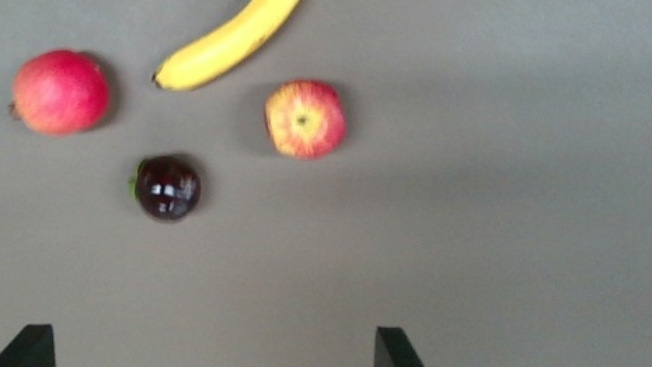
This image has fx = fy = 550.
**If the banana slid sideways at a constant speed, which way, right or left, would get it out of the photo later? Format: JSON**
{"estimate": "right"}

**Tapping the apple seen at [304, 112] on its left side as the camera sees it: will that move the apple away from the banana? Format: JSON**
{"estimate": "yes"}

